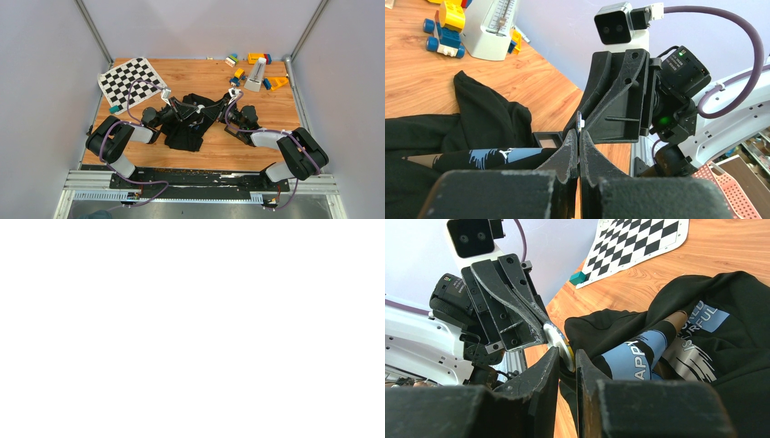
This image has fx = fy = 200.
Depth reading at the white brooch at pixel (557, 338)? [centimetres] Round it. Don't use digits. Fourteen centimetres.
